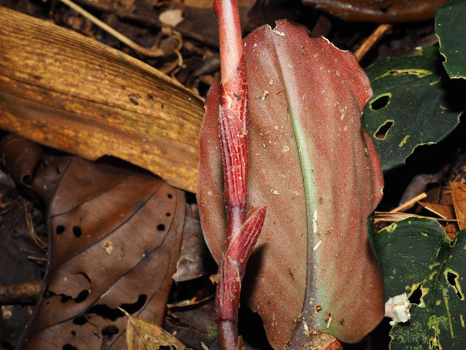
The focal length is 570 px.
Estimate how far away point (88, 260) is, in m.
0.167
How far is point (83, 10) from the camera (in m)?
0.213
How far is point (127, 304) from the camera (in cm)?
16.5
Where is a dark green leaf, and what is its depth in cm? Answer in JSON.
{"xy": [409, 105], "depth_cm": 17.4}
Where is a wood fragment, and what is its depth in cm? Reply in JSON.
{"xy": [372, 40], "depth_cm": 20.5}
